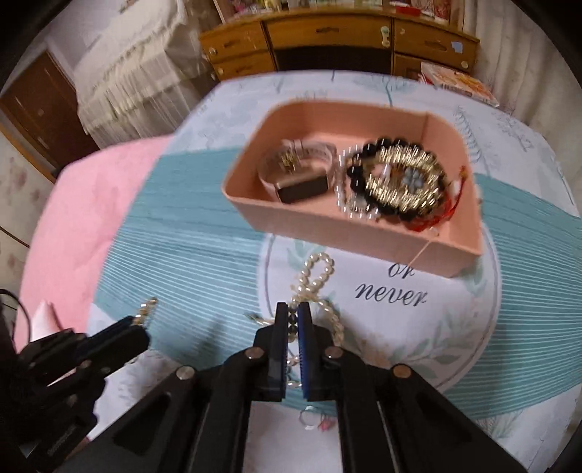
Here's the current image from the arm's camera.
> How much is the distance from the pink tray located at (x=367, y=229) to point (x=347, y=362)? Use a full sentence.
The pink tray located at (x=367, y=229) and point (x=347, y=362) are 7.6cm apart.
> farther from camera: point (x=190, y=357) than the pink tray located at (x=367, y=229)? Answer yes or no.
yes
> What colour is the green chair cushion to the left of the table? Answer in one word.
pink
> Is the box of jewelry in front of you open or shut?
open, with no lid on
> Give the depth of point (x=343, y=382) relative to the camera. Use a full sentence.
The camera sees point (x=343, y=382) at a depth of 6.2cm.
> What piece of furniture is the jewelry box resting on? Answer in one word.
table
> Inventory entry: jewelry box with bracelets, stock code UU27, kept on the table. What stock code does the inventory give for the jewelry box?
UU27
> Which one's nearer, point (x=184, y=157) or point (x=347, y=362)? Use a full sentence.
Measured from the camera, the closer of point (x=184, y=157) and point (x=347, y=362) is point (x=347, y=362).
